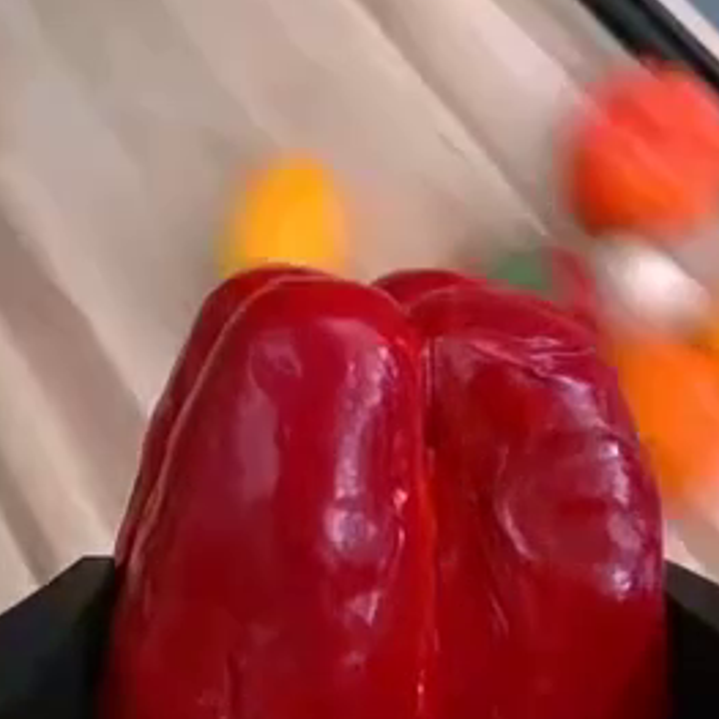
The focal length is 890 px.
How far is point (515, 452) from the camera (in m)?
0.086
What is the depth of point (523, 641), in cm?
8.3
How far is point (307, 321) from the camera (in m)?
0.084
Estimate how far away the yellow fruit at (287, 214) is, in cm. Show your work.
Actual size: about 5.3 cm
Endpoints: (232, 216), (341, 213)
Apparent size = sqrt((341 - 232)^2 + (216 - 213)^2) = 109 px
Depth = focal length * actual size / apparent size = 890 * 5.3 / 109 = 43.3 cm
